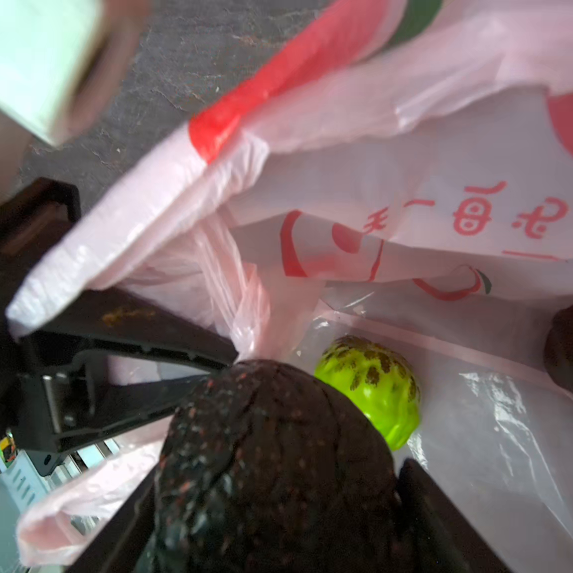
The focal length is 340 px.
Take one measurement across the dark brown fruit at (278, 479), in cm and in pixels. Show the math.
Real span ≈ 5.1 cm
Edge pixels: (157, 479), (395, 479)
Span in the image = 395 - 157 = 238 px
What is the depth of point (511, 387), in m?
0.240
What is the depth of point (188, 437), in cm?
7.3
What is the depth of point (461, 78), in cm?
6.7
